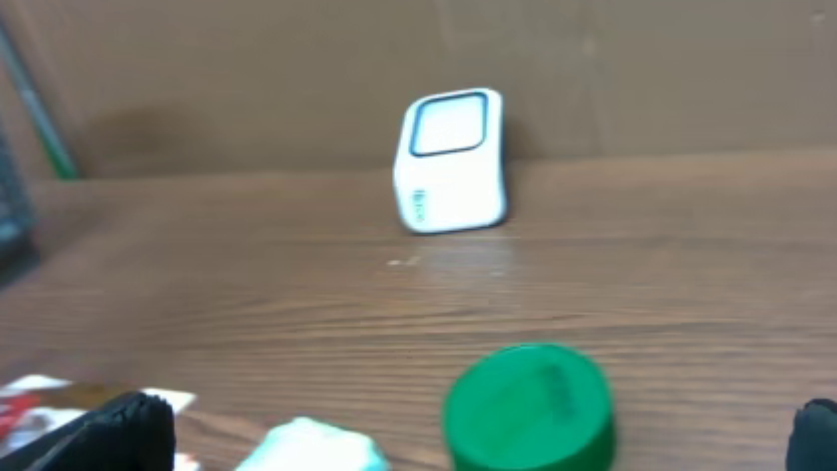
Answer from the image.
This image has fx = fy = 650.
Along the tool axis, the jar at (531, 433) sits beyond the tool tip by 10.3 cm.
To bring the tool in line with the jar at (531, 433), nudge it right.
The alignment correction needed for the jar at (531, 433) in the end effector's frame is 1.7 cm to the right and 10.3 cm down.
